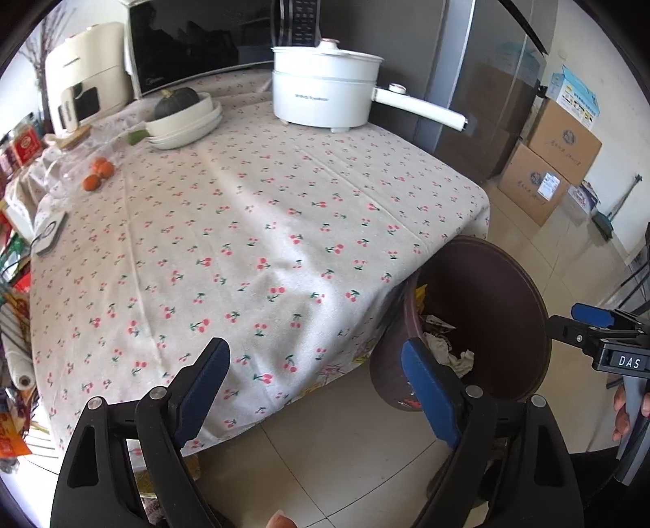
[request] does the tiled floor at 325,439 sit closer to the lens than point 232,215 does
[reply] nope
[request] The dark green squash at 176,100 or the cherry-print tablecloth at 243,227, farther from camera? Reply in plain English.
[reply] The dark green squash.
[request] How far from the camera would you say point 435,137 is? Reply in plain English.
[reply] Roughly 528 mm from the viewpoint.
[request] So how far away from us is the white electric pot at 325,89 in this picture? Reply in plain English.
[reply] I'd estimate 376 mm.
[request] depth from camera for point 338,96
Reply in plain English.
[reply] Its depth is about 392 mm.
